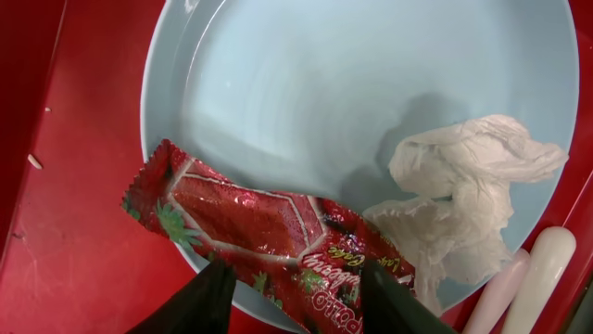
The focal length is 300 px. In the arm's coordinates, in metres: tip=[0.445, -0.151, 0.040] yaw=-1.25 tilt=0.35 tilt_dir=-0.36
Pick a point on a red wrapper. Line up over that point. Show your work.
Red wrapper: at (270, 223)
Going straight down, the gripper lands at: (285, 253)
Gap right in the image ≈ -0.005 m
Gap up in the image ≈ 0.011 m
Image right, in the arm's axes = (cos(yaw), sin(yaw)) = (cos(-1.25), sin(-1.25)) = (0.315, -0.949)
Image up, in the arm's axes = (-sin(yaw), cos(yaw)) = (0.949, 0.315)
Move = gap right * image right + gap up * image up = -0.005 * (0.315, -0.949) + 0.011 * (0.949, 0.315) = (0.009, 0.008) m
New position = tip + move = (0.445, -0.151) + (0.009, 0.008) = (0.454, -0.143) m
Distance to move = sqrt(0.009^2 + 0.008^2) = 0.012 m
Already lined up (within 0.02 m)? 0.012 < 0.02, so yes
